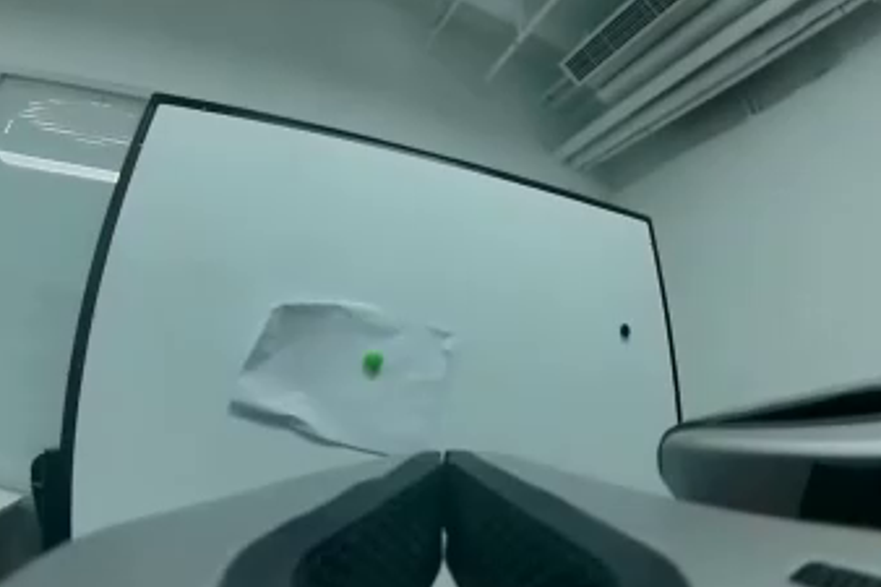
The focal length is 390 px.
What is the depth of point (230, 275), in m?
0.521
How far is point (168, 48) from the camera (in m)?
1.395
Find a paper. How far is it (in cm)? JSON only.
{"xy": [306, 379], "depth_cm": 52.1}
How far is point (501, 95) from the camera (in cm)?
229.1
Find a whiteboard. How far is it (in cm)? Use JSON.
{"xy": [241, 217], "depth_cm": 55.1}
